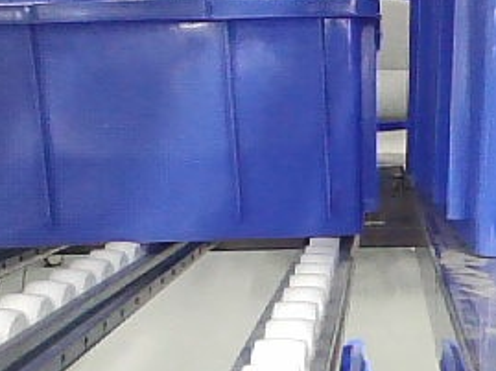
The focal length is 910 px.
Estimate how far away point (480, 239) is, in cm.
46.2
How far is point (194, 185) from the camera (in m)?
0.653
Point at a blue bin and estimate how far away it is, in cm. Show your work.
Location: (150, 120)
Opposite edges: (125, 0), (133, 238)
Size in pixels = √((133 − 125)² + (238 − 0)²) = 238 px
Actual size ≈ 16.6 cm
Depth = focal length × actual size ÷ size in pixels = 910 × 16.6 ÷ 238 = 63.5 cm
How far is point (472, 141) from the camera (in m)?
0.460
